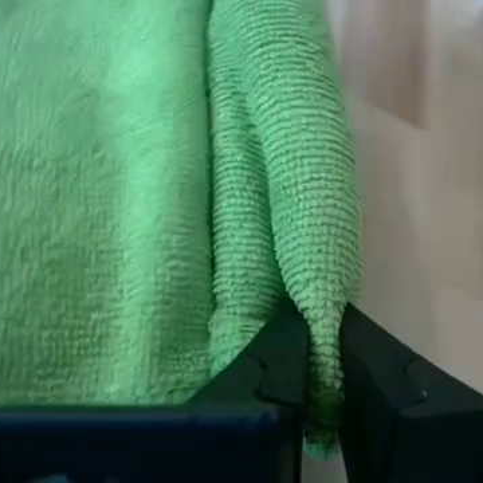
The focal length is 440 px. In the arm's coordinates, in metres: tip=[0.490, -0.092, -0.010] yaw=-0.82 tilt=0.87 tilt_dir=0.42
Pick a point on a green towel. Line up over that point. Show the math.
Green towel: pixel (102, 168)
Going straight down, the gripper lands at: (324, 321)
Error right in the image ~ -0.059 m
Error up in the image ~ 0.035 m
Image right, in the arm's axes = (cos(yaw), sin(yaw)) = (cos(-0.82), sin(-0.82)) = (0.682, -0.731)
Image up, in the arm's axes = (-sin(yaw), cos(yaw)) = (0.731, 0.682)
Move = error right * image right + error up * image up = -0.059 * (0.682, -0.731) + 0.035 * (0.731, 0.682) = (-0.015, 0.067) m
Target = tip + move = (0.490, -0.092) + (-0.015, 0.067) = (0.475, -0.025) m
Distance to move = sqrt((-0.015)**2 + 0.067**2) = 0.069 m
Lined up before moving (within 0.02 m)? 0.069 >= 0.02, so no
